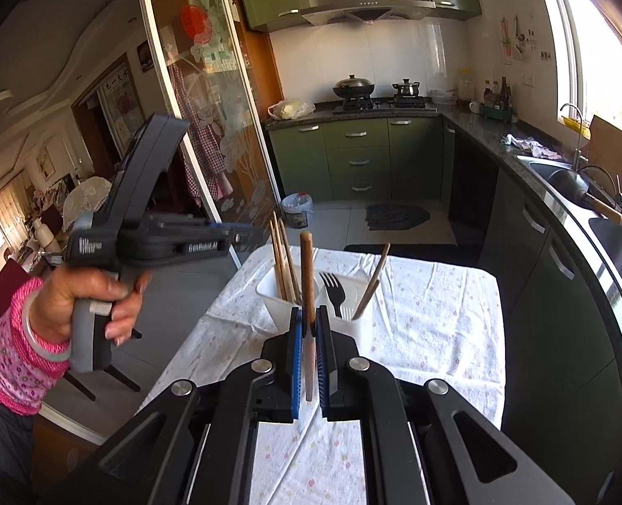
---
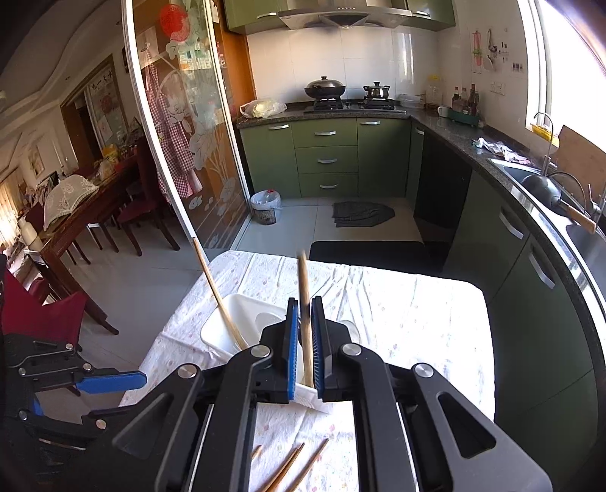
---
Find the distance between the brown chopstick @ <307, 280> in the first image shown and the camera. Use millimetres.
124
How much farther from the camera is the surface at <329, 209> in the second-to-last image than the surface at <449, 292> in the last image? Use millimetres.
1748
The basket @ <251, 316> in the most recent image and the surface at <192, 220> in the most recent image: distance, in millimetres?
1082
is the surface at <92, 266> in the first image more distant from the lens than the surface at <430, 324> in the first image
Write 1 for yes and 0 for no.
0
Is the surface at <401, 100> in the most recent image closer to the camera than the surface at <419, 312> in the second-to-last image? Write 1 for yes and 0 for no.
0
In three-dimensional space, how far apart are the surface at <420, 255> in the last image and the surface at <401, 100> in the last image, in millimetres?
1370
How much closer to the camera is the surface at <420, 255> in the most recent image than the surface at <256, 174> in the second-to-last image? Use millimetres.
296
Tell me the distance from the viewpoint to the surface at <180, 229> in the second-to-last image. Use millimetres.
155
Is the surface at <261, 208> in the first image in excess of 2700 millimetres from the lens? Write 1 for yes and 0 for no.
0
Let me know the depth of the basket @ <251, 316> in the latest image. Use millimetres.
235
